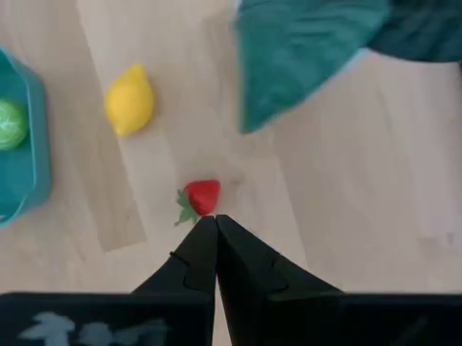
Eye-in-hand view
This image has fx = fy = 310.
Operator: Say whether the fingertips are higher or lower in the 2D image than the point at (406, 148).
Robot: lower
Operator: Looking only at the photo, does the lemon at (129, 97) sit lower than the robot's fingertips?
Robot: no
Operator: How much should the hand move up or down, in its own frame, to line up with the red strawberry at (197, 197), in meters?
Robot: 0.056 m down
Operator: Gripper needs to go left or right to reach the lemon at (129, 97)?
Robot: left
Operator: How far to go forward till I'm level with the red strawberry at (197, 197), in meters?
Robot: 0.144 m
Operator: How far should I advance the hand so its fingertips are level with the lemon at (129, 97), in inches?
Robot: 6.6 in
